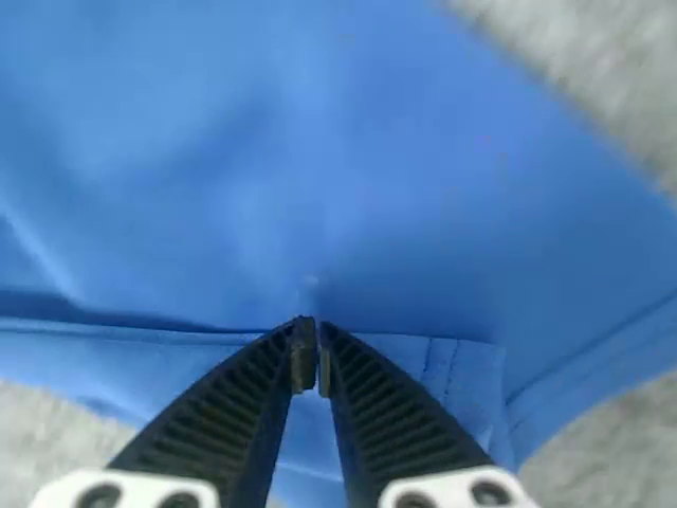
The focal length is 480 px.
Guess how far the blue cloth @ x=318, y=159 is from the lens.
115 millimeters

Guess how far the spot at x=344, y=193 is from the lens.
118 millimeters

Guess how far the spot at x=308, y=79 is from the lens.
107 millimeters

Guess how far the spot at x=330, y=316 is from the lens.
133 millimeters

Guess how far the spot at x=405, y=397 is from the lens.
99 millimeters

